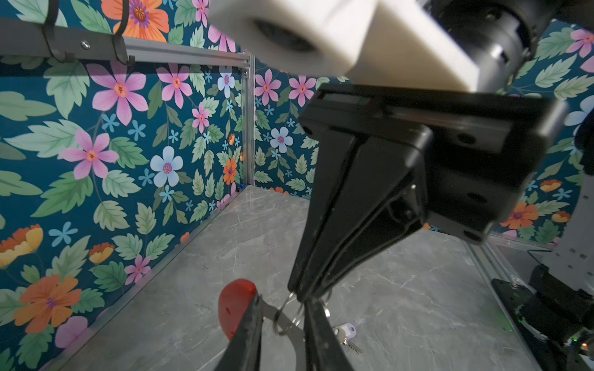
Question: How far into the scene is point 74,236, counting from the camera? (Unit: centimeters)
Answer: Looks like 32.5 cm.

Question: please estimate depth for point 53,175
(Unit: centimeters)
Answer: It's about 28.9 cm away.

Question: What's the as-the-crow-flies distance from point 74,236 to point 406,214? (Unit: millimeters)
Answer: Around 453 mm.

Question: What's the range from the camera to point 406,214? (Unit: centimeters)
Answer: It's roughly 10.8 cm from the lens.

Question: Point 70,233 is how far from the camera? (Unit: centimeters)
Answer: Approximately 31.9 cm.

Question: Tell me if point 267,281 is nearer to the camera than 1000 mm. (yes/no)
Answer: Yes

